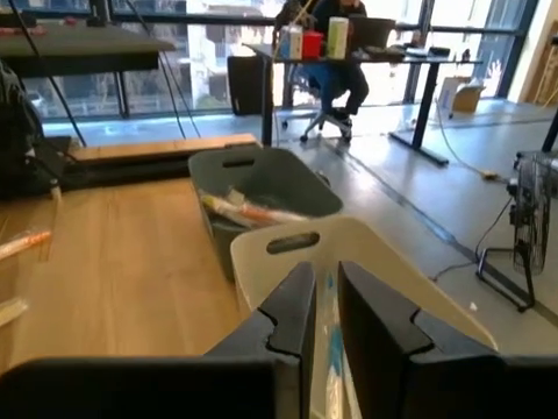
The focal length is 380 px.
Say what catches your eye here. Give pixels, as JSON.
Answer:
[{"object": "thin clear-wrapped brush", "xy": [335, 352]}]

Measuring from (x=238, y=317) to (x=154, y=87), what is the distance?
11.662 feet

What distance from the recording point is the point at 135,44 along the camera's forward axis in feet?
2.96

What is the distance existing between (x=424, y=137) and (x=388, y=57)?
1.33 meters

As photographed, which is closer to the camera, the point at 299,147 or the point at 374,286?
the point at 374,286

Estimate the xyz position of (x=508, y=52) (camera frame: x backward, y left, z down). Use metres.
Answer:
(-4.425, -2.807, -1.912)

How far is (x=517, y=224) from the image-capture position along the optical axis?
1.61 meters

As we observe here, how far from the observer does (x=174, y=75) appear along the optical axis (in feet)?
11.40

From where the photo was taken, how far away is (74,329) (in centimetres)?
34.0

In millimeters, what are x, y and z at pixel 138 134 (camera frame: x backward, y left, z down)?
(-3151, 1153, -621)

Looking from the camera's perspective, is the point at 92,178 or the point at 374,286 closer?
the point at 374,286

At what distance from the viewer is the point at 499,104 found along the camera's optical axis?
4704mm

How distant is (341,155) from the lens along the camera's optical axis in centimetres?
301.1

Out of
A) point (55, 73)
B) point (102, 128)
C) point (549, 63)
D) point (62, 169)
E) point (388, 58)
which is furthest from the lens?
point (549, 63)

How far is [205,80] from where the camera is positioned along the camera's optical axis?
356.8 cm

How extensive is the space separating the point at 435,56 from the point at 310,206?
257.0cm

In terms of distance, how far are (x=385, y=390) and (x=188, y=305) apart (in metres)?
0.33

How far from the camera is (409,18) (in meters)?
3.75
